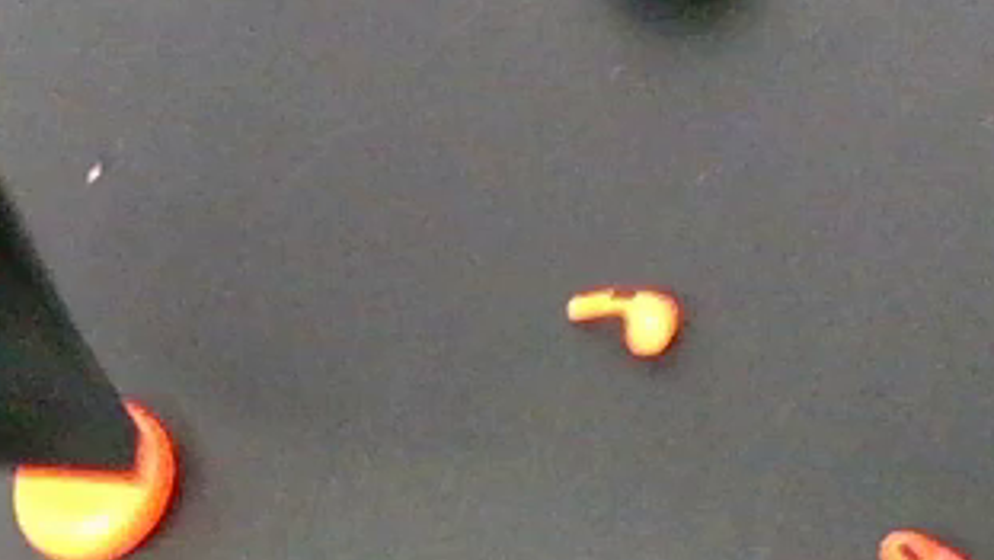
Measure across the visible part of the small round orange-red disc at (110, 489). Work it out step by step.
Actual span ≈ 4.9 cm
Opposite edges: (26, 539), (175, 452)
Span in the image = √((175 - 26)² + (539 - 452)²) = 173 px
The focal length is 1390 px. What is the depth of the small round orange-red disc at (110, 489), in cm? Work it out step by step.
Depth = focal length × actual span / span in the image = 1390 × 4.9 / 173 = 39.4 cm
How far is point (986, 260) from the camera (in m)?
0.36
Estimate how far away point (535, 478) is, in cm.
37.3
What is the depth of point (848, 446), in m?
0.35
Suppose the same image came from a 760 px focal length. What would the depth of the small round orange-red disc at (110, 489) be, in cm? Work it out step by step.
Depth = focal length × actual span / span in the image = 760 × 4.9 / 173 = 21.5 cm
